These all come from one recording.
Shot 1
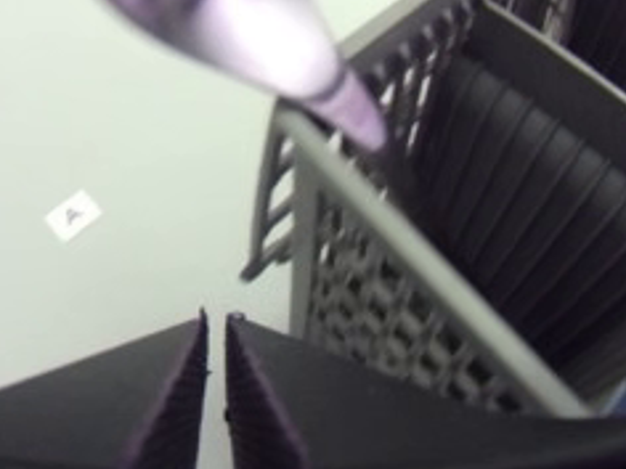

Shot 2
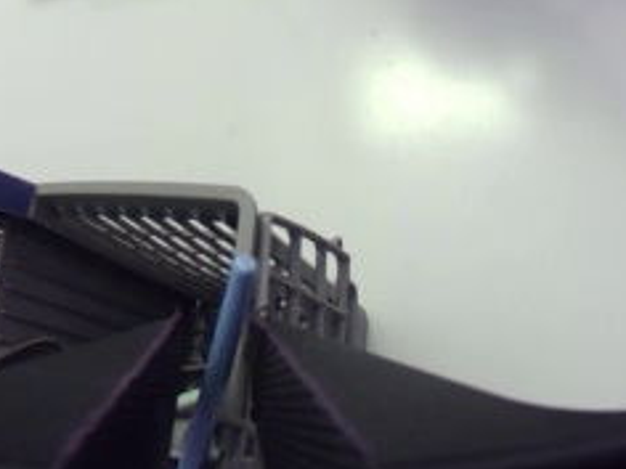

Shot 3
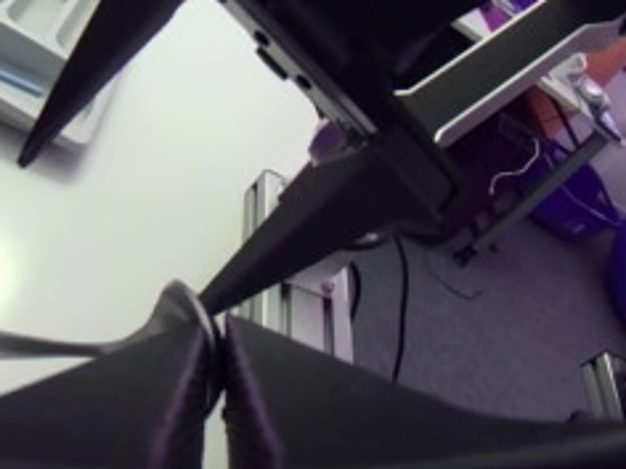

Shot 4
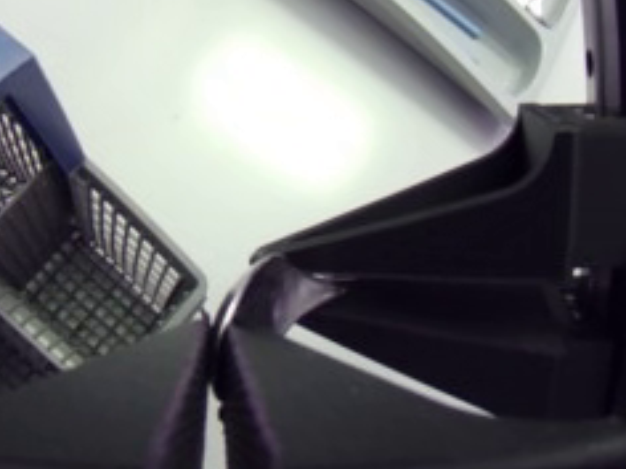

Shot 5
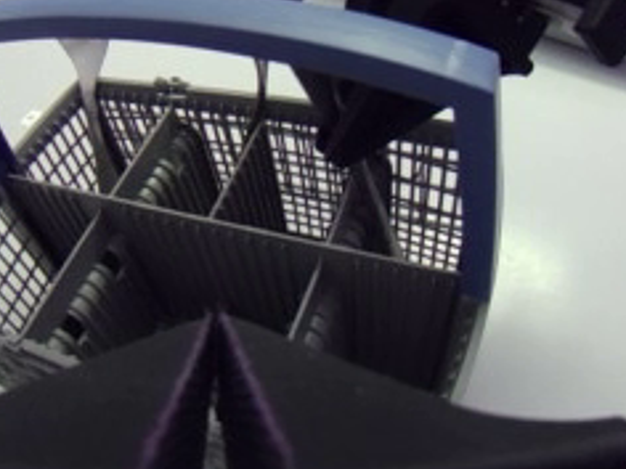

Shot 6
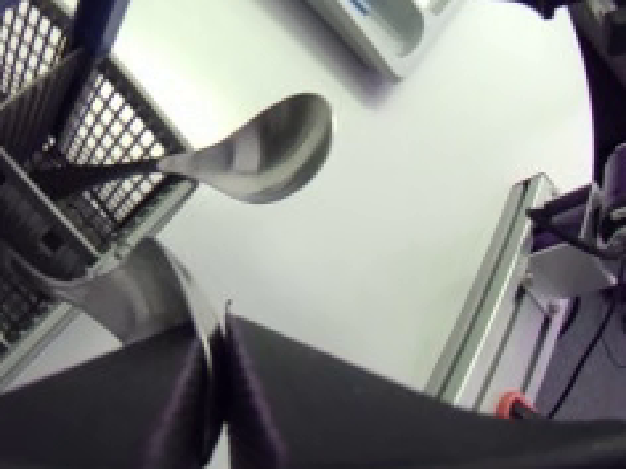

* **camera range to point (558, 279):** 46.4cm
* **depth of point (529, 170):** 57.3cm
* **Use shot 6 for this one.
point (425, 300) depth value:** 45.3cm
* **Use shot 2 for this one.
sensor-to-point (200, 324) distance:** 22.1cm
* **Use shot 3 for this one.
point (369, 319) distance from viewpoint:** 168.6cm
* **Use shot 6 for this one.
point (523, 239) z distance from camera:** 47.7cm
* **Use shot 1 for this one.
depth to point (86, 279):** 19.8cm
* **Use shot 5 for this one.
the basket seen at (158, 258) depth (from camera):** 26.4cm
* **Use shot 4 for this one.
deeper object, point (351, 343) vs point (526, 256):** Point (351, 343)
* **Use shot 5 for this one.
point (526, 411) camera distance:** 28.9cm
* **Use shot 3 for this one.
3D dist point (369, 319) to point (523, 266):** 104.6cm
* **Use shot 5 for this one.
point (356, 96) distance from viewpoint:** 21.7cm
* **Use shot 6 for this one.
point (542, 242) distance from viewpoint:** 47.1cm
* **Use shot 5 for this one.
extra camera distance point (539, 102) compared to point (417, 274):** 20.8cm
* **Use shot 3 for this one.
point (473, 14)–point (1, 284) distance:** 148.6cm
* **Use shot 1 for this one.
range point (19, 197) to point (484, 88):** 17.5cm
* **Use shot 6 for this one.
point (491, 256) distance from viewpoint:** 49.3cm
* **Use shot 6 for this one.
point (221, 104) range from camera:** 40.0cm
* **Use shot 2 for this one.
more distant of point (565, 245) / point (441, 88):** Point (441, 88)
